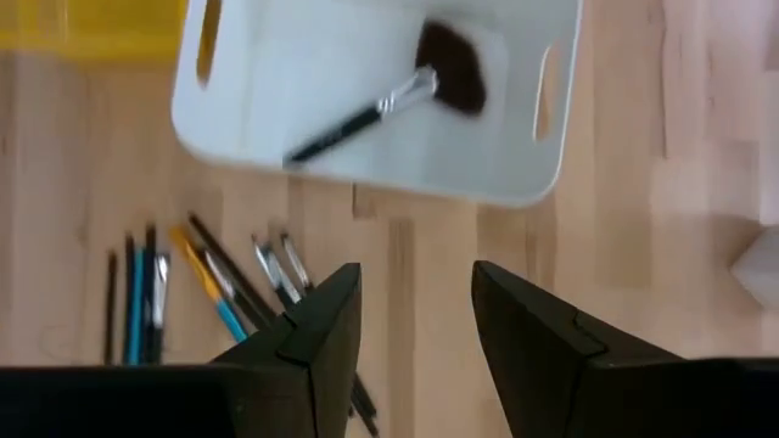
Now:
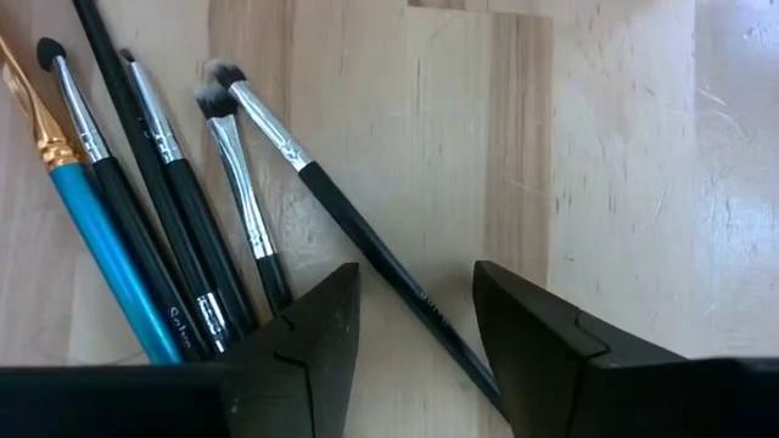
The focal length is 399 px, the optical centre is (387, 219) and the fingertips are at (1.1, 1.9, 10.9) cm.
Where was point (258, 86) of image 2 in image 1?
[291, 242]
